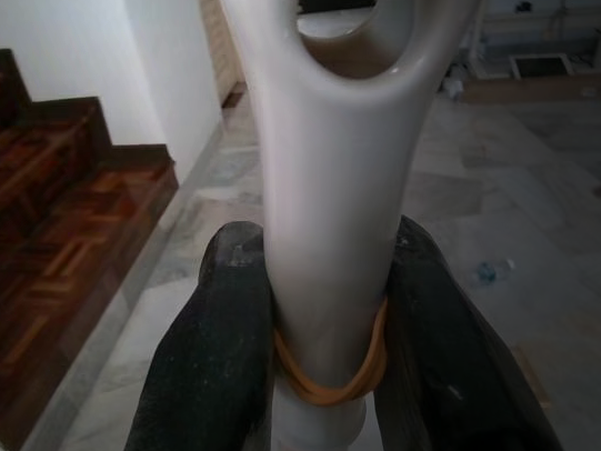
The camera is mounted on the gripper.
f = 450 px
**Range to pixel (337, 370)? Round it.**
0.08 m.

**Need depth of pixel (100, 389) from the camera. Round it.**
0.99 m.

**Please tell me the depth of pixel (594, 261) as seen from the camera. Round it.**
1.17 m.

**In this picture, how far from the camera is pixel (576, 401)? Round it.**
0.90 m.

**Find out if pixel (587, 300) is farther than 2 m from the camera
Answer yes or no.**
No.

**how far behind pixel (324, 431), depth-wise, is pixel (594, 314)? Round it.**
0.95 m.

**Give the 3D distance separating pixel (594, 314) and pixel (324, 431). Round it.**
1.16 m.

